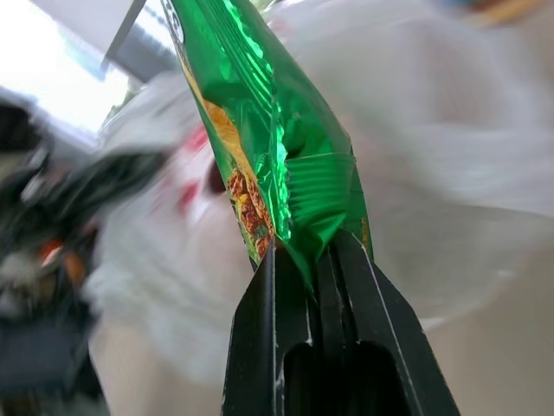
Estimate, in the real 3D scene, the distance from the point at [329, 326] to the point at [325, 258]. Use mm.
Roughly 15 mm.

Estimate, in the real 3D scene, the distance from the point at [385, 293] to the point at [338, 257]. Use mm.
Roughly 11 mm.

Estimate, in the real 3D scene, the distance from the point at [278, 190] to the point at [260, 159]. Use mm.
Roughly 18 mm.

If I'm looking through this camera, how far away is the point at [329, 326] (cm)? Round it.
Roughly 6 cm.

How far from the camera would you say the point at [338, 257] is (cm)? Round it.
Roughly 7 cm.

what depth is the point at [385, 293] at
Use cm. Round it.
Roughly 6 cm.

